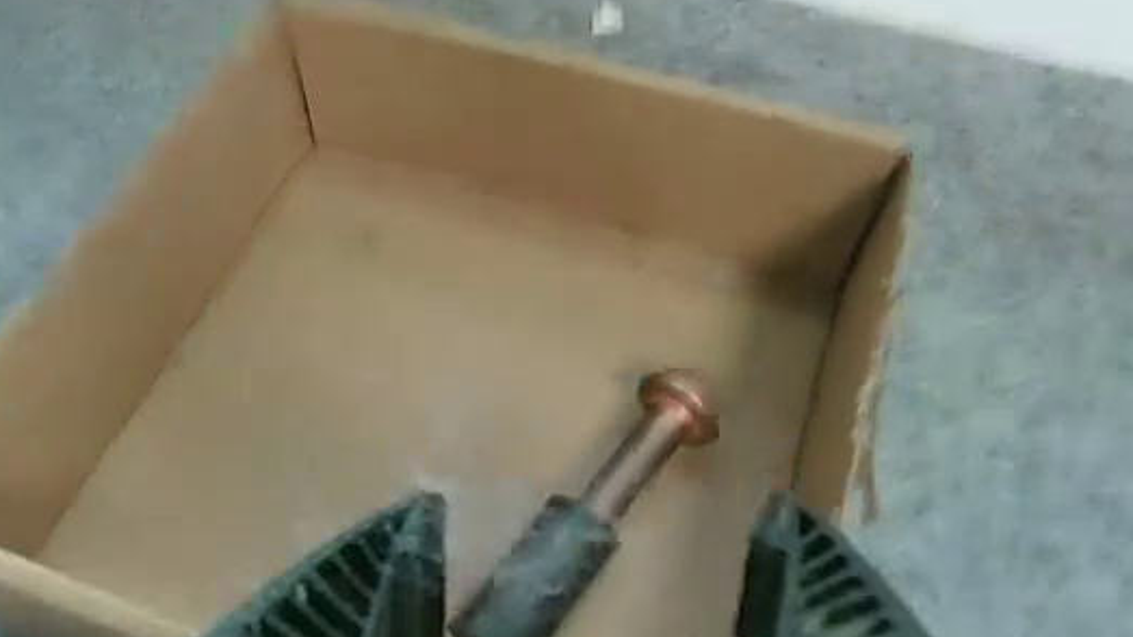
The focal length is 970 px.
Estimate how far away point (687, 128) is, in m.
0.224
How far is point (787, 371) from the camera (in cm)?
23.7
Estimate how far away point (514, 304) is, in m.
0.250
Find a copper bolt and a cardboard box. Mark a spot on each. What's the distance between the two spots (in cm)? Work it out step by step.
Copper bolt: pixel (674, 397), depth ≈ 22.1 cm
Cardboard box: pixel (399, 263), depth ≈ 25.7 cm
Offset across the image ≈ 7.5 cm
Depth offset = 25.7 - 22.1 = 3.6 cm
Straight-line distance = sqrt(offset across the image^2 + depth offset^2) = sqrt(7.5^2 + 3.6^2) = 8.3 cm
